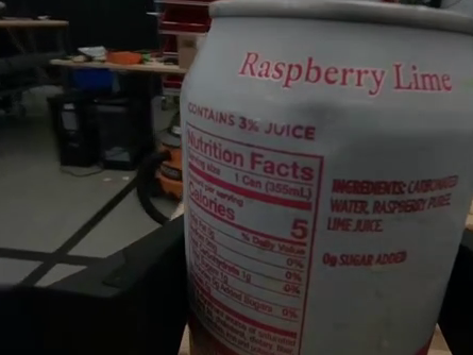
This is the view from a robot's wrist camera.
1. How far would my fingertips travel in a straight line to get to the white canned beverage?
6.7 centimeters.
